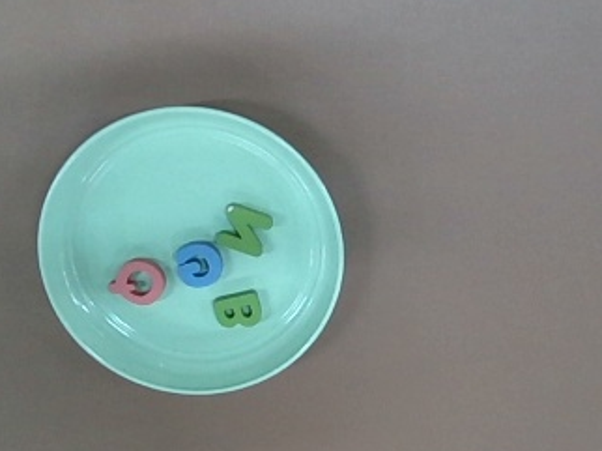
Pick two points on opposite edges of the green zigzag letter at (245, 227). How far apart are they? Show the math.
Physical span: about 3.1 cm
Edge pixels: (237, 250), (252, 208)
Span in pixels = sqrt((252 - 237)^2 + (250 - 208)^2) = 45 px
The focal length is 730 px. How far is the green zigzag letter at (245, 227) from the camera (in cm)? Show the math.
Depth = focal length * physical span / span in pixels = 730 * 3.1 / 45 = 50.3 cm
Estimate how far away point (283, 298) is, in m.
0.50
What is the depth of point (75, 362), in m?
0.52
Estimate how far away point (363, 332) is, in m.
0.52
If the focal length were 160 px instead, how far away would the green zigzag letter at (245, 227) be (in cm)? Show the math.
Depth = focal length * physical span / span in pixels = 160 * 3.1 / 45 = 11.0 cm
